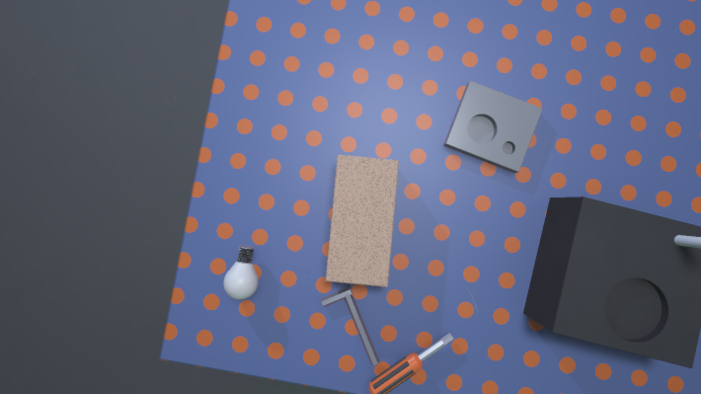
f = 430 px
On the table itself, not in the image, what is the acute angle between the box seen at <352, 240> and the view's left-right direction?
around 85°

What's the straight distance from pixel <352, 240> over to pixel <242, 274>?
around 10 cm

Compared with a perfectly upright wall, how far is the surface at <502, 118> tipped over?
around 90°

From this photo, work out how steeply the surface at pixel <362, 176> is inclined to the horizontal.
around 0°

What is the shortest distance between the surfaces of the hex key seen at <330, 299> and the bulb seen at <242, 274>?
around 6 cm

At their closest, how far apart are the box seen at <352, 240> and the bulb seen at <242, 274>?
around 6 cm

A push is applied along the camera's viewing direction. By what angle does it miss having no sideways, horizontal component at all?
around 1°

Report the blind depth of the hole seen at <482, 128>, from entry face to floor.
around 1 cm

